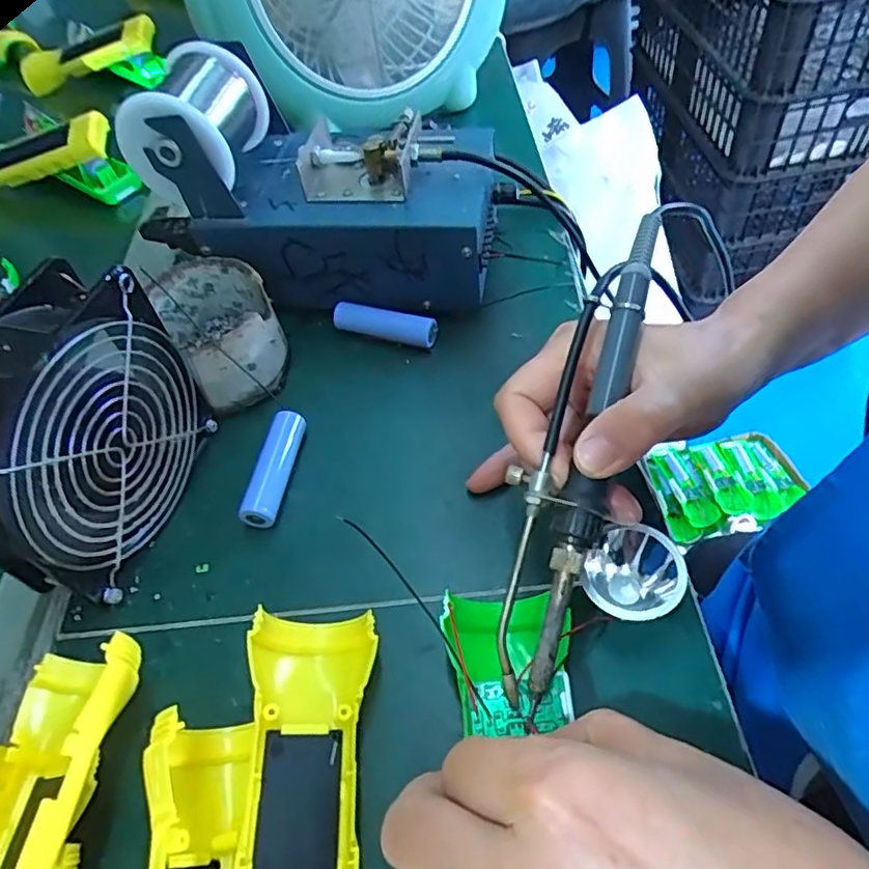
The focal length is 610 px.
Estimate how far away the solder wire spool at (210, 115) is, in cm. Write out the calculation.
Opposite edges: (251, 69), (144, 183)
Real size parallel to the image plane ≈ 9.1 cm
Size in the image = √((251 - 144)² + (183 - 69)²) = 156 px
Distance = focal length × real size / size in the image = 610 × 9.1 / 156 = 35.6 cm
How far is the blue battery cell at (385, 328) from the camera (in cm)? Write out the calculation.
Opposite edges: (332, 315), (437, 335)
Real size parallel to the image plane ≈ 6.8 cm
Size in the image = √((437 - 332)² + (335 - 315)²) = 107 px
Distance = focal length × real size / size in the image = 610 × 6.8 / 107 = 38.8 cm
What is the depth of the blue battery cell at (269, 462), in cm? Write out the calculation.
Opposite edges: (291, 410), (253, 527)
Real size parallel to the image plane ≈ 6.7 cm
Size in the image = √((291 - 253)² + (527 - 410)²) = 123 px
Distance = focal length × real size / size in the image = 610 × 6.7 / 123 = 33.2 cm
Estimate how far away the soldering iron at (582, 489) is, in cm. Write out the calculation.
Opposite edges: (620, 264), (529, 724)
Real size parallel to the image plane ≈ 19.2 cm
Size in the image = √((620 - 529)² + (724 - 264)²) = 469 px
Distance = focal length × real size / size in the image = 610 × 19.2 / 469 = 25.0 cm
